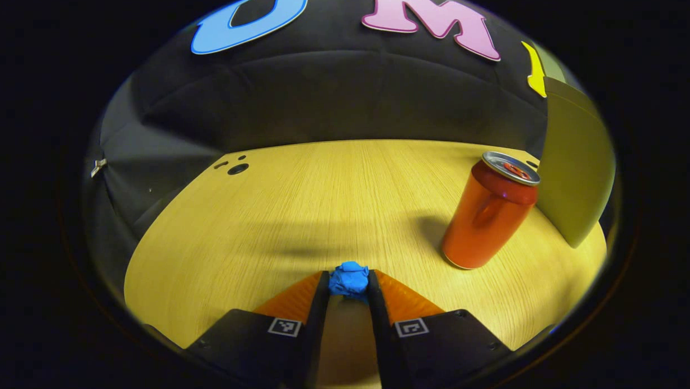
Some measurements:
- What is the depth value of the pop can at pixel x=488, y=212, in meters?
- approximately 0.098m
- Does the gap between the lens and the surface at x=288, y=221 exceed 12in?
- no
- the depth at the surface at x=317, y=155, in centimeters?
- approximately 38.4cm
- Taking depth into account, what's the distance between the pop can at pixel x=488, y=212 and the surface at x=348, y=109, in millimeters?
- approximately 358mm
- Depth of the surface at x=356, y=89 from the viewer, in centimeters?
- approximately 31.8cm
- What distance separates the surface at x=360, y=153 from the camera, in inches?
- approximately 15.1in
